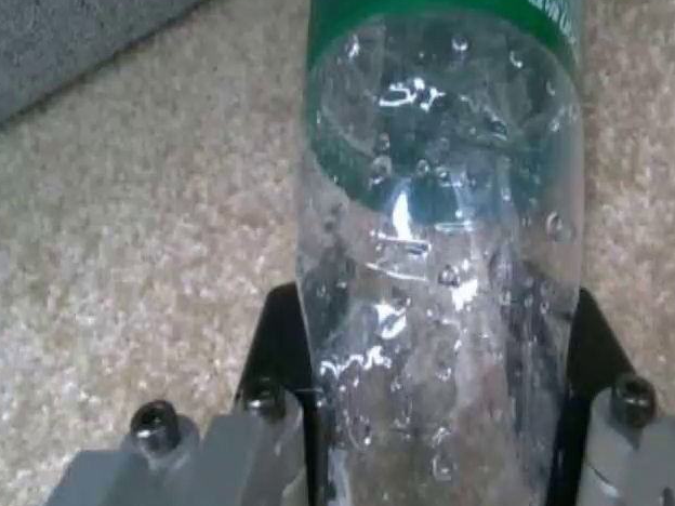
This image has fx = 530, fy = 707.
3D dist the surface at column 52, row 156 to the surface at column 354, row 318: 12.8 centimetres
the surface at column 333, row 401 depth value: 9.6 centimetres
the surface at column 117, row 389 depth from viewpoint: 14.5 centimetres
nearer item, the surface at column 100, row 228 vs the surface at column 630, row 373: The surface at column 630, row 373
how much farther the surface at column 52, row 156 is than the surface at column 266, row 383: 8.1 centimetres
